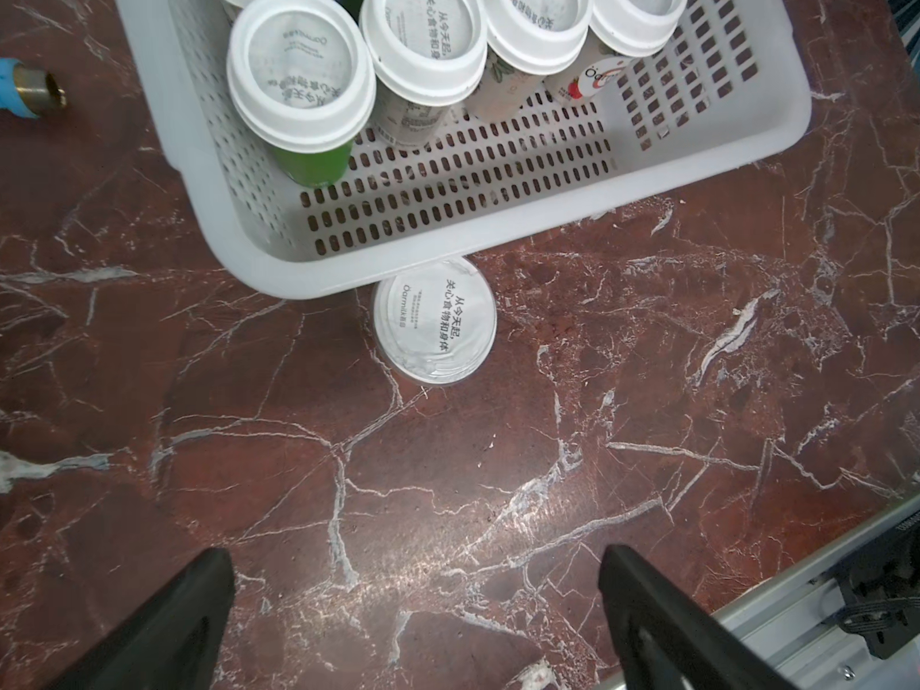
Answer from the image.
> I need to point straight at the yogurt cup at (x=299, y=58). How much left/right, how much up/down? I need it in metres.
0.058 m to the left; 0.120 m up
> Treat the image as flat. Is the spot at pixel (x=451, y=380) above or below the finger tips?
Above
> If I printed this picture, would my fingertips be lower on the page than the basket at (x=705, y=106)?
Yes
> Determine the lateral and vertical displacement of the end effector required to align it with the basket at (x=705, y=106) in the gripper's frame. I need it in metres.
0.205 m to the right; 0.104 m up
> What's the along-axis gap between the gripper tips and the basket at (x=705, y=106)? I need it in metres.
About 0.251 m
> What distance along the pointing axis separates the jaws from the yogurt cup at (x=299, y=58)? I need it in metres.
About 0.172 m
